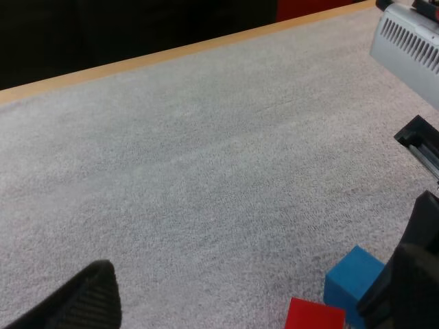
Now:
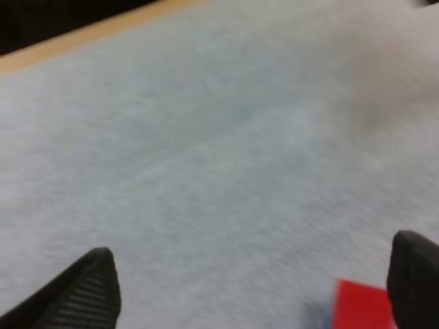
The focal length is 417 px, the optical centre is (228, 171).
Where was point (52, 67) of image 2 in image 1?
[121, 77]
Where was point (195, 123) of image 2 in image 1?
[234, 117]
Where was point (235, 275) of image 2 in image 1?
[253, 233]
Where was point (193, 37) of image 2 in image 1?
[243, 54]
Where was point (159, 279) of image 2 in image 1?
[183, 233]
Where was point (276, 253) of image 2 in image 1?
[293, 218]
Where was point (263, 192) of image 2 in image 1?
[288, 169]
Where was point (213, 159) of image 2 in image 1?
[246, 143]
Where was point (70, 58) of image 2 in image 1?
[137, 71]
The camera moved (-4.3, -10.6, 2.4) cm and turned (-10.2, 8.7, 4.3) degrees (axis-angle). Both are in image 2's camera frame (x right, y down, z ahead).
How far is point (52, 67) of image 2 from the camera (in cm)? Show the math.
Match in image 1: (121, 77)
Lens distortion: small
Without the rotation = (121, 77) rotated by (10.2, -8.7, -4.3) degrees = (31, -1)
Parallax in y = -1 - 67 = -68 px
Pixels from centre = -1 - 171 = -172 px
Depth = (focal length * move down - pixels from centre * move ahead) / parallax = (417 * (-10.6) - (-172) * 2.4) / (-68) = (-4420.2 - (-412.8)) / (-68) = -4007.4 / (-68) = 58.9 cm
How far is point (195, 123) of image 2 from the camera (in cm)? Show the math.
Match in image 1: (234, 117)
Lens distortion: small
Without the rotation = (234, 117) rotated by (10.2, -8.7, -4.3) degrees = (162, 40)
Parallax in y = 40 - 123 = -83 px
Pixels from centre = 40 - 171 = -131 px
Depth = (focal length * move down - pixels from centre * move ahead) / parallax = (417 * (-10.6) - (-131) * 2.4) / (-83) = (-4420.2 - (-314.4)) / (-83) = -4105.8 / (-83) = 49.5 cm
